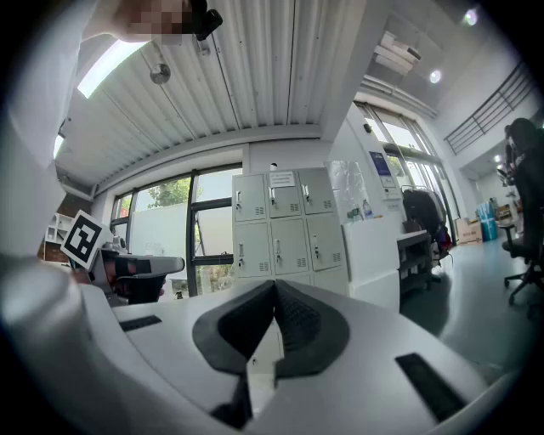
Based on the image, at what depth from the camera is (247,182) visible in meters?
1.135

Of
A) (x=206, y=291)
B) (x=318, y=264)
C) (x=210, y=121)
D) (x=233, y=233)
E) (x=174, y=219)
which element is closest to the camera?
(x=318, y=264)

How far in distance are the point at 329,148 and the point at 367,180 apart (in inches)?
29.72

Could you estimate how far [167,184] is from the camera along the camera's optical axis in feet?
6.862

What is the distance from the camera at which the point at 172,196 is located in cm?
202.9

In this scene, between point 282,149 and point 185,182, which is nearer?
point 282,149

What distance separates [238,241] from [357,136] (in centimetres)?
253.4

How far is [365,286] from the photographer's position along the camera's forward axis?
0.824 metres

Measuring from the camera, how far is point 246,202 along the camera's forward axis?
1.088 m

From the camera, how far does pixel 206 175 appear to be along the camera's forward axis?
6.897ft

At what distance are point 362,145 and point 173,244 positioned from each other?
141.58 inches

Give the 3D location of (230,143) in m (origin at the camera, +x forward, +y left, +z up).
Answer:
(1.755, 0.663, 1.147)

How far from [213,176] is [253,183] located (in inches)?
53.90

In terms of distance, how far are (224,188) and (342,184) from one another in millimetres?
1720

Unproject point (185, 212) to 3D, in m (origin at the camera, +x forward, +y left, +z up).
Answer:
(1.938, 1.504, 0.084)

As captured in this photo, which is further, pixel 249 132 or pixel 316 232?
pixel 249 132

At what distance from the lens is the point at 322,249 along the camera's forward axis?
97.1 centimetres

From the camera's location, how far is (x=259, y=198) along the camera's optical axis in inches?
42.97

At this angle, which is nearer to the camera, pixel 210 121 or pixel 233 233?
pixel 233 233

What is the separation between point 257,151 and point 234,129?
1.761 ft

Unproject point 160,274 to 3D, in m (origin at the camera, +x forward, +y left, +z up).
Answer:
(0.157, 0.184, -0.093)

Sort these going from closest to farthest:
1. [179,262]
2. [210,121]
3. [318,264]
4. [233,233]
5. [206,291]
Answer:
[179,262] → [318,264] → [233,233] → [210,121] → [206,291]

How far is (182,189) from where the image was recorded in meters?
2.046
